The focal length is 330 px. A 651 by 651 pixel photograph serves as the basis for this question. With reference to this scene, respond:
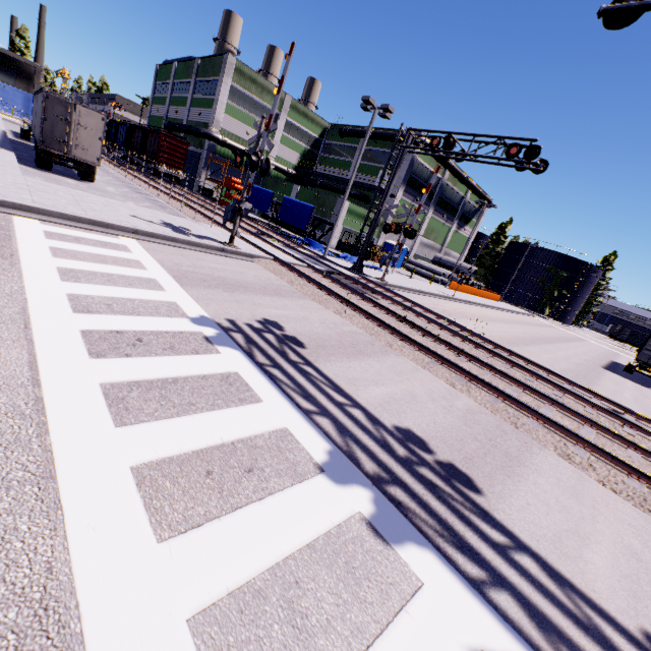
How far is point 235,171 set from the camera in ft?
136

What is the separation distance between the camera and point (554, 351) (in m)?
21.7

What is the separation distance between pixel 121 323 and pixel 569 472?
841cm

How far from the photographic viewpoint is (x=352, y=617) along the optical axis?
2516 mm

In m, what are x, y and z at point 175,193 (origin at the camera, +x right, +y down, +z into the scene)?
(-12.74, -11.19, 27.64)

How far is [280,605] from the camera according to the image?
2.42m

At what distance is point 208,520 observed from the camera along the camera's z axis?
2.83 m

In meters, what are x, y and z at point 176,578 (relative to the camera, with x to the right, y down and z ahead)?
(-1.08, 1.83, 2.35)

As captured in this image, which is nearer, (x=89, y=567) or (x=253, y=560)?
(x=89, y=567)

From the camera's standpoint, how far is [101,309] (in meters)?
5.57

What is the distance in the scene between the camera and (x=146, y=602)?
85.3 inches

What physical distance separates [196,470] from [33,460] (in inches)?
52.5

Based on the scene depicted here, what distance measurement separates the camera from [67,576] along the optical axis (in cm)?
215

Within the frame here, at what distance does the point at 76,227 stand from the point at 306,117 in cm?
4327

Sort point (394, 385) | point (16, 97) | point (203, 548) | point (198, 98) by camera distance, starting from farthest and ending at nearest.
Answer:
point (16, 97) → point (198, 98) → point (394, 385) → point (203, 548)

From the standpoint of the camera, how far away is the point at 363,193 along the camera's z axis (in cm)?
4062

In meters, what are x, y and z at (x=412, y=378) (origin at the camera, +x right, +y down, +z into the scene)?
(2.06, 1.27, 7.72)

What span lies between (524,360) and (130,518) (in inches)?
582

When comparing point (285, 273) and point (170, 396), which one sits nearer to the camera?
point (170, 396)

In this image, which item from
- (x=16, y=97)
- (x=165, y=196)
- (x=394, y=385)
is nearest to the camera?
(x=394, y=385)

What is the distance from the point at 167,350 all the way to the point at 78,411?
5.81 feet

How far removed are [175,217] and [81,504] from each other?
52.7ft

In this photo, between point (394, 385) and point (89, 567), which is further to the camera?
point (394, 385)
